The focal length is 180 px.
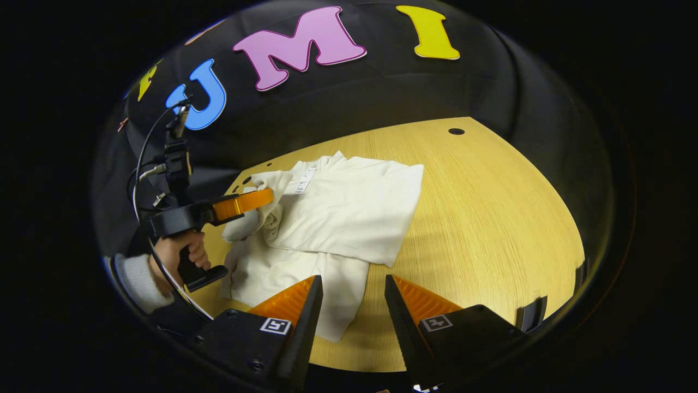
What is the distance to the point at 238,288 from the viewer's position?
266 millimetres

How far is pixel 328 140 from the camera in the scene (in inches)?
26.43

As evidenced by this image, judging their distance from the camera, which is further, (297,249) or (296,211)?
(296,211)

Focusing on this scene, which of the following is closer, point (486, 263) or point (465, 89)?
point (486, 263)

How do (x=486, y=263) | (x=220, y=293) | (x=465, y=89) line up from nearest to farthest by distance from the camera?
(x=486, y=263) < (x=220, y=293) < (x=465, y=89)

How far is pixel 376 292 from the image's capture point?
211 mm

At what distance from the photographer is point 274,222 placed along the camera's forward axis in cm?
36.2

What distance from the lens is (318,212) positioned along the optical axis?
362mm

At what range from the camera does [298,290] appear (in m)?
0.12

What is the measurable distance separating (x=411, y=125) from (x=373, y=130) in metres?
0.15

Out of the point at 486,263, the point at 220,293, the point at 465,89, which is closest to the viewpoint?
the point at 486,263

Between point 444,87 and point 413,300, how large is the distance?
0.68 m

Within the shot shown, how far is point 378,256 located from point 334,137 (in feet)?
1.88

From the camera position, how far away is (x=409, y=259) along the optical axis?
23.4 centimetres

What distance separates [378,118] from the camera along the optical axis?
0.57 m

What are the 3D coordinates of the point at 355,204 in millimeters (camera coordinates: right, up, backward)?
(10, -8, -331)

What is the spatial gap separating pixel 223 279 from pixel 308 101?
0.64m

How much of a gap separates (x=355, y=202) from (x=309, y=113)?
44.1 cm

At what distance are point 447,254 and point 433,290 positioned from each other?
6.4 cm

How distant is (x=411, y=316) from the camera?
77mm

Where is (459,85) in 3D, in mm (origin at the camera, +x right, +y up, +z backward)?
(391, 467, -396)

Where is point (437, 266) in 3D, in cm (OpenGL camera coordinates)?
(12.3, -10.4, -20.9)
